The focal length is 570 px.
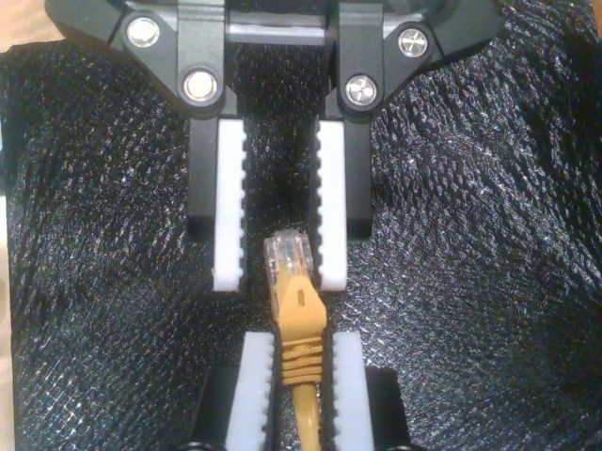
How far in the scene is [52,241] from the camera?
0.501 metres

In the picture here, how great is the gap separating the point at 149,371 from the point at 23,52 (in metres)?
0.314

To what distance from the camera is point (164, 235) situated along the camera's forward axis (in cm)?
50.0

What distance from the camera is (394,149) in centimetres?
51.6

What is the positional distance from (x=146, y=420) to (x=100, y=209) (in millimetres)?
184

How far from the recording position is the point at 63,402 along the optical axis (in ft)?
1.571

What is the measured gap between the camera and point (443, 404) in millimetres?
469

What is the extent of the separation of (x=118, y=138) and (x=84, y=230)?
0.087 m

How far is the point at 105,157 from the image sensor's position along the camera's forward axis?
51.1cm

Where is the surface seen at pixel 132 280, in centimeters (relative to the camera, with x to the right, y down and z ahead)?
(-15.1, 4.9, 49.3)

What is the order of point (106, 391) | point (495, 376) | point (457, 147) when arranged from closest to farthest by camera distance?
point (106, 391) < point (495, 376) < point (457, 147)

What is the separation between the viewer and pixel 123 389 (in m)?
0.477

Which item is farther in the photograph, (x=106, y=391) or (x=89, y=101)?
(x=89, y=101)

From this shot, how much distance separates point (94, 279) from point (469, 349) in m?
0.323

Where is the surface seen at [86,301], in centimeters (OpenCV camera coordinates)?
(-18.9, 6.6, 49.2)

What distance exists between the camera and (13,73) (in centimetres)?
52.8

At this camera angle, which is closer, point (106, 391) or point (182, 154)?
point (106, 391)

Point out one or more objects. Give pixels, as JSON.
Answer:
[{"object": "plug", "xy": [287, 256]}]
